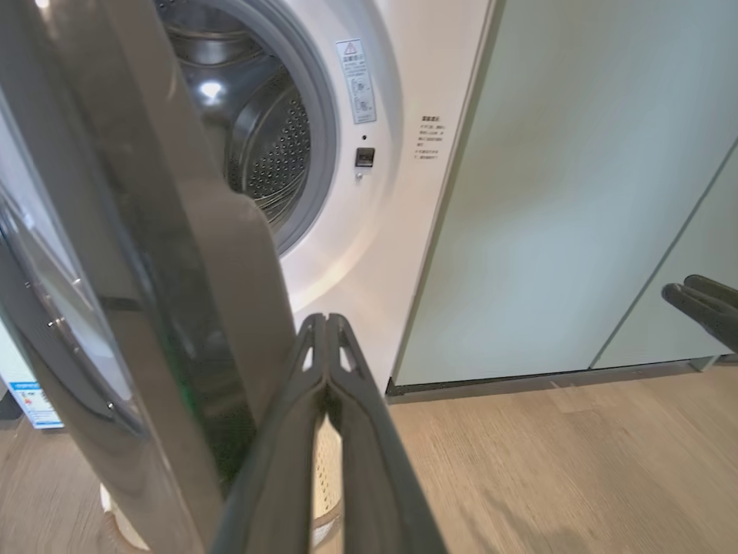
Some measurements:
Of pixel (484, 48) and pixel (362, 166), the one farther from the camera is pixel (362, 166).
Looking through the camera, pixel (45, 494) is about 52.6 cm away.
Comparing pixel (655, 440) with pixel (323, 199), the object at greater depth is pixel (655, 440).
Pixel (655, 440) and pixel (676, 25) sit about 75.9 cm from each other.
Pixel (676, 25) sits 40.2 cm from the camera.
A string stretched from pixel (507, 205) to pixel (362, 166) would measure 19.7 cm.
